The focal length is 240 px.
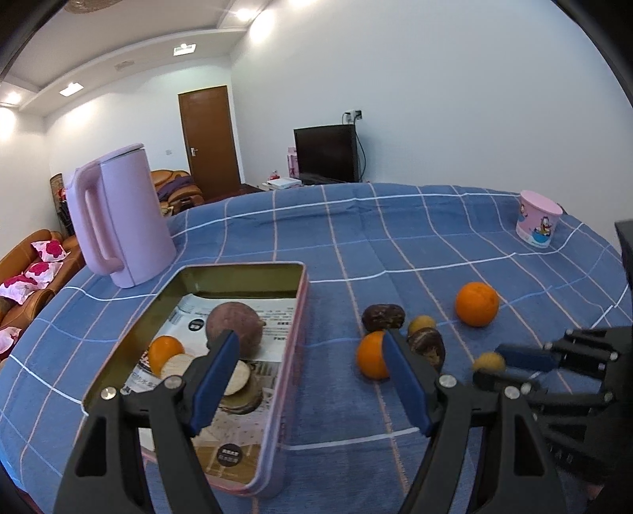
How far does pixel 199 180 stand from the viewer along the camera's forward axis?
3.708 m

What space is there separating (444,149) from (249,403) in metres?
1.396

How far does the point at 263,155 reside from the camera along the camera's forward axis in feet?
10.124

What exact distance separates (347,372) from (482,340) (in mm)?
132

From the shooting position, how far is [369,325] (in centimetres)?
19.5

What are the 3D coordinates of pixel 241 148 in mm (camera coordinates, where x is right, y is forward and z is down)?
(-1217, 3794, -2160)

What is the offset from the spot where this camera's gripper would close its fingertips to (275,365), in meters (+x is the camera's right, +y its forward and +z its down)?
(-0.028, 0.057, 0.044)

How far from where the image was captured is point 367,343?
168 millimetres

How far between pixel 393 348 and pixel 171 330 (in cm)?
22.2

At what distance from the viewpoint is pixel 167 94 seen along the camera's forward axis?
8.806ft

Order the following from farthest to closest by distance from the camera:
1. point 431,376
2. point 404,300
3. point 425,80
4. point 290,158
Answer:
point 290,158 → point 425,80 → point 404,300 → point 431,376

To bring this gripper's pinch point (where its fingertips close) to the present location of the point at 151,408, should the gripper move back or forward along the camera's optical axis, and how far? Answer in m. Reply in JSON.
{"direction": "back", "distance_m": 0.076}

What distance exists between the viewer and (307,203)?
0.402m

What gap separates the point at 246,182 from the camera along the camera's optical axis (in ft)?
13.512

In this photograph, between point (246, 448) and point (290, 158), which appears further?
point (290, 158)

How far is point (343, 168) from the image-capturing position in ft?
5.312

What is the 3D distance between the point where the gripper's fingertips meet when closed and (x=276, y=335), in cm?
9.4

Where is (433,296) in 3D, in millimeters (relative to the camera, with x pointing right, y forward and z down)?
(136, 240, 28)

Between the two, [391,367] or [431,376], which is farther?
[391,367]

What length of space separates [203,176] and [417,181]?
3.654 metres

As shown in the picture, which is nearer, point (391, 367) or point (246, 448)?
point (391, 367)

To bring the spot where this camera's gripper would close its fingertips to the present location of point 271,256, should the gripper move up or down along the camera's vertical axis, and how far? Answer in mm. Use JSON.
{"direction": "up", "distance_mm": 54}

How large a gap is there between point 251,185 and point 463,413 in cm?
423.9

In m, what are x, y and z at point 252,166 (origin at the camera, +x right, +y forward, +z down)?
(-0.929, 3.589, -1.680)

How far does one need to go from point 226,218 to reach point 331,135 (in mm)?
1496

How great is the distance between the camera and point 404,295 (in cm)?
24.7

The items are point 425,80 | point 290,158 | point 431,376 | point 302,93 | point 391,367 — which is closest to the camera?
point 431,376
